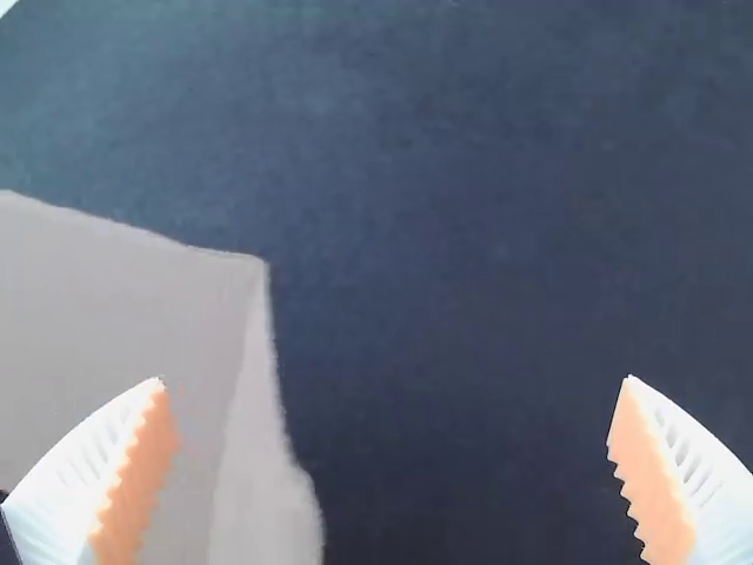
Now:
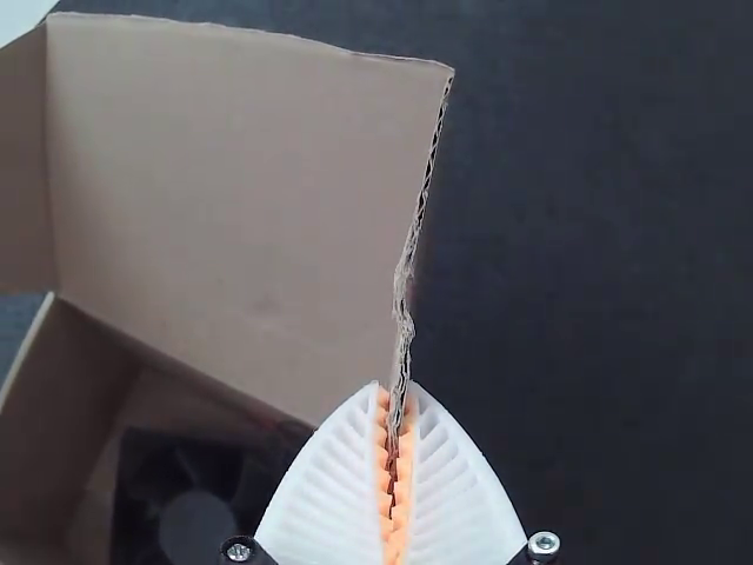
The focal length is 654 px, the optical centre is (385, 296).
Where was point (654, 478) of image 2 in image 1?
out of view
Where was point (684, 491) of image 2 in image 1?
out of view
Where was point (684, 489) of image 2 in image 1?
out of view
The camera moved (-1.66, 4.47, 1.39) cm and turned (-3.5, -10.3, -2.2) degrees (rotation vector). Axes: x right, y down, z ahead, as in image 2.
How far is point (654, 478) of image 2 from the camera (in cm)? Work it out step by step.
Match in image 1: out of view, so can't triangulate
Estimated depth ≈ 27.3 cm
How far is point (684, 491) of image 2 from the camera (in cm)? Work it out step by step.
Match in image 1: out of view, so can't triangulate
Estimated depth ≈ 26.8 cm
